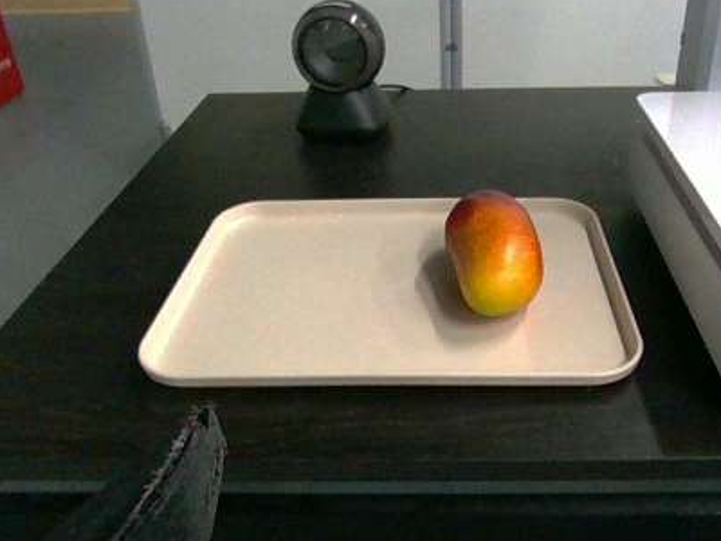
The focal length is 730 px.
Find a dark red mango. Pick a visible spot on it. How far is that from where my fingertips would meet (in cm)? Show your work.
Where the fingertips would meet: at (511, 417), depth ≈ 10.0 cm
Dark red mango: at (494, 255), depth ≈ 45.0 cm
Forward = object depth - fingertip depth = 45.0 - 10.0 = 35.0 cm
Right of the fingertips ≈ 2.0 cm
Down from the fingertips ≈ -2.2 cm
Total distance = sqrt(forward^2 + right^2 + down^2) = sqrt(35.0^2 + 2.0^2 + (-2.2)^2) = 35.1 cm
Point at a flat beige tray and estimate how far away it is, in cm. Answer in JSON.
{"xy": [321, 320], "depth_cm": 47.6}
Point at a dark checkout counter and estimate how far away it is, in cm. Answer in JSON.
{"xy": [85, 365], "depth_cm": 44.5}
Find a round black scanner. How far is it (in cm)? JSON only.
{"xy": [339, 69], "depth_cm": 72.3}
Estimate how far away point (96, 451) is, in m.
0.385
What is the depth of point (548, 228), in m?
0.569
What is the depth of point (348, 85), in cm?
72.6
